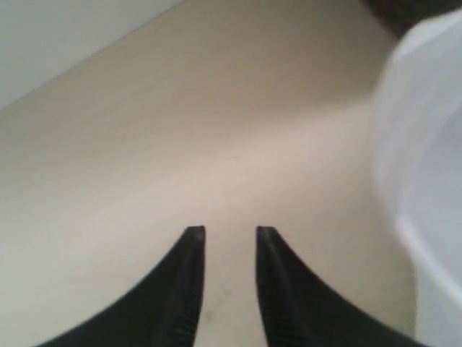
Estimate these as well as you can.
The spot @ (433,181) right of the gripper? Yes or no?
Yes.
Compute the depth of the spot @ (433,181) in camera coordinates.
The camera is 23.5 centimetres from the spot @ (433,181).
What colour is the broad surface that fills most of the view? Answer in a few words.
Beige or light tan
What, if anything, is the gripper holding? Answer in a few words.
Nothing
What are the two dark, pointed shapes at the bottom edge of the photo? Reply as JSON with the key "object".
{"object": "gripper fingers"}
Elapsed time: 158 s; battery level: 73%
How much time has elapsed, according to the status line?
The elapsed time is 158 s.
